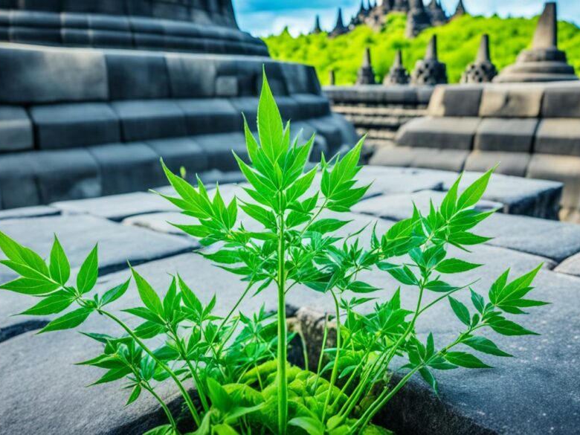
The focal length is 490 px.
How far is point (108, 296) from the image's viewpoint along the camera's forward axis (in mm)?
536

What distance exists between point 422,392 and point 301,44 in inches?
955

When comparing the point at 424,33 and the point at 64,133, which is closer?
the point at 64,133

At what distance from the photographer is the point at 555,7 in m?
5.36

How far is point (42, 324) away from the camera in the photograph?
1122 mm

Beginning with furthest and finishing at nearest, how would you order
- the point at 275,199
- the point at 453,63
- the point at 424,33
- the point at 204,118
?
the point at 424,33 → the point at 453,63 → the point at 204,118 → the point at 275,199

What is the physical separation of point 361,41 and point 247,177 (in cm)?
2607

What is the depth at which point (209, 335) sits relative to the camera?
25.2 inches

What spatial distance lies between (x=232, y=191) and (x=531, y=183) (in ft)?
5.07

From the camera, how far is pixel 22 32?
13.2ft

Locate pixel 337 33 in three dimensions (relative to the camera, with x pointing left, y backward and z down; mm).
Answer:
(-4000, -40857, -15286)

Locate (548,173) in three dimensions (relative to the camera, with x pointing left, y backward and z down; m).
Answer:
(-1.66, -3.08, -0.28)

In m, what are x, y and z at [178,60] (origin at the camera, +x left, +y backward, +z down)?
(0.79, -3.60, -1.12)

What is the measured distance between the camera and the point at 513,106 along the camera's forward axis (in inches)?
135

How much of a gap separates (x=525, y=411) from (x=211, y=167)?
302cm

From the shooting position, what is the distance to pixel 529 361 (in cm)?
82

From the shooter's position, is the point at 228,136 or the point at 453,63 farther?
the point at 453,63

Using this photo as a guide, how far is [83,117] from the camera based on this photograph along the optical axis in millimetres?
3036

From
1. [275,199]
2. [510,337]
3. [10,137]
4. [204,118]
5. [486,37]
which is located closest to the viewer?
[275,199]

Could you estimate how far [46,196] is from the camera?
281 centimetres

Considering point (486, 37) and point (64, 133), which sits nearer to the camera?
point (64, 133)

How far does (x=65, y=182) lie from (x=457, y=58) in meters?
17.5

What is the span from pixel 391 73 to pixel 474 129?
8.91 m
